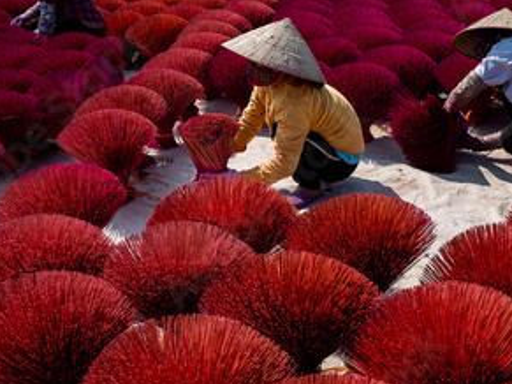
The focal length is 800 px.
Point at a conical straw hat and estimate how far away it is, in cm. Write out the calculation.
Pixel: (278, 50)
Edges: (238, 36), (326, 80)
Size in pixels = sqrt((326 - 238)^2 + (80 - 36)^2) = 98 px
Actual size ≈ 41.6 cm
Distance from the camera = focal length * actual size / size in pixels = 800 * 41.6 / 98 = 339.6 cm
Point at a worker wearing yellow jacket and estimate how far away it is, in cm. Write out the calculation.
Pixel: (296, 113)
Edges: (263, 27), (321, 194)
Size in pixels = sqrt((321 - 263)^2 + (194 - 27)^2) = 177 px
Actual size ≈ 76.9 cm
Distance from the camera = focal length * actual size / size in pixels = 800 * 76.9 / 177 = 347.6 cm
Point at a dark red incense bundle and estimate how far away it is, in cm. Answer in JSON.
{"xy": [453, 344], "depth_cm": 213.3}
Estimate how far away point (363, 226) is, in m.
2.70
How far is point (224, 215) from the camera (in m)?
2.79
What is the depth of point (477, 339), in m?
2.14
